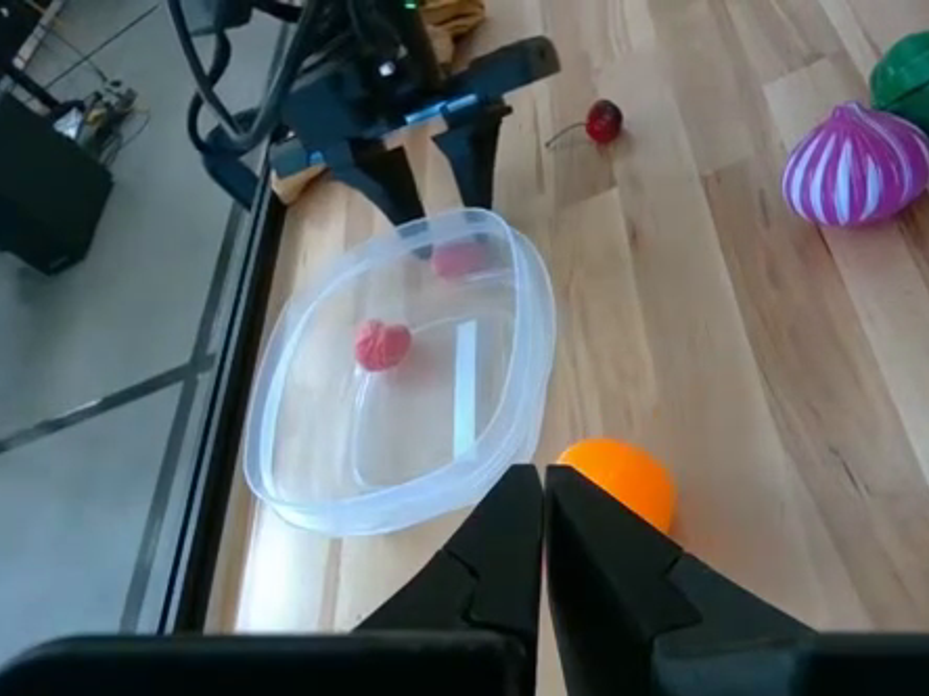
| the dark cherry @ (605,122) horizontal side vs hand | Right. |
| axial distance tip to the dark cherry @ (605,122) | 13in. |
